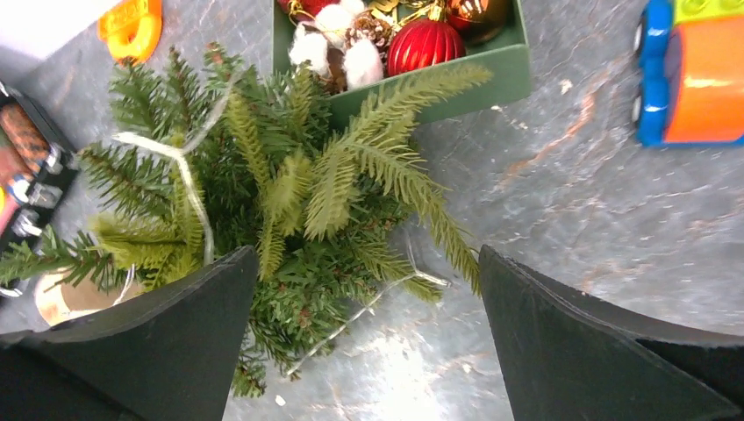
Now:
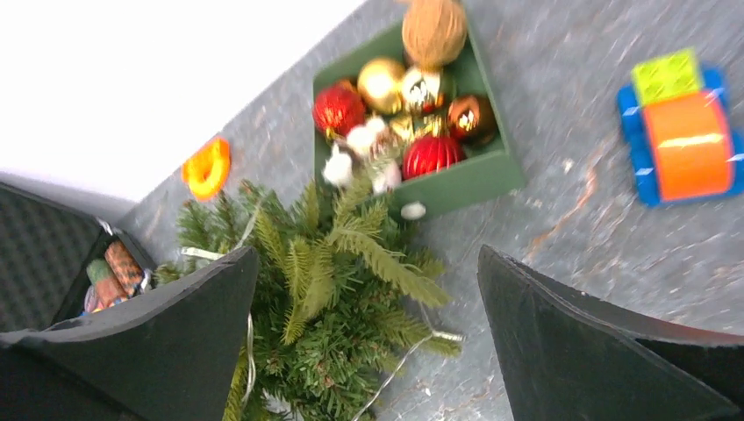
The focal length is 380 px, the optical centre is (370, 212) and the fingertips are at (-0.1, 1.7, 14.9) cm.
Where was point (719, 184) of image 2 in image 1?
[732, 132]
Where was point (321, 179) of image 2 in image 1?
[287, 62]
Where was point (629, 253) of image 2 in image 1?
[609, 194]
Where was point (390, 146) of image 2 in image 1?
[373, 30]
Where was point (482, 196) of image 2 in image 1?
[467, 108]
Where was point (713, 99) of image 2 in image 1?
out of view
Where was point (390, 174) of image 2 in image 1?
[371, 66]
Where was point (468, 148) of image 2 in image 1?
[465, 44]
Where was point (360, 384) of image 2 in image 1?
[329, 312]
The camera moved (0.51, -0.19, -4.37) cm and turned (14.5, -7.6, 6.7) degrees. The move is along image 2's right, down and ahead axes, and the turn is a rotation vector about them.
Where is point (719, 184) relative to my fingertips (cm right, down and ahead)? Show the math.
Match in image 1: (732, 132)
Lens distortion: small
Without the rotation = (732, 132) rotated by (-14.5, 7.6, -6.7) degrees = (817, 176)
Shift in x = 817 − 719 = 98 px
Pixels from centre = 817 − 370 = 447 px
Depth = (focal length × move right − pixels from centre × move ahead) ÷ shift = (380 × 0.51 − 447 × (-4.37)) ÷ 98 = (193.8 − (-1953.39)) ÷ 98 = 2147.19 ÷ 98 = 21.9 cm
Right of the camera ≈ 20.4 cm
Down from the camera ≈ -1.6 cm
Offset = (right, down, depth) − fingertips = (20.4, -1.6, 21.9) − (-0.1, 1.7, 14.9) = (20.5, -3.3, 7.0) cm
Between the fingers? no
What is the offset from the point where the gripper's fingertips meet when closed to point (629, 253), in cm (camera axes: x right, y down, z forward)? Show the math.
Match in image 1: (609, 194)
Lens distortion: small
Without the rotation = (609, 194) rotated by (-14.5, 7.6, -6.7) degrees = (691, 260)
Shift in x = 691 − 629 = 62 px
Pixels from centre = 691 − 370 = 321 px
Depth = (focal length × move right − pixels from centre × move ahead) ÷ shift = (380 × 0.51 − 321 × (-4.37)) ÷ 62 = (193.8 − (-1402.77)) ÷ 62 = 1596.57 ÷ 62 = 25.8 cm
Right of the camera ≈ 17.8 cm
Down from the camera ≈ 2.9 cm
Offset = (right, down, depth) − fingertips = (17.8, 2.9, 25.8) − (-0.1, 1.7, 14.9) = (17.9, 1.2, 10.9) cm
Between the fingers? no
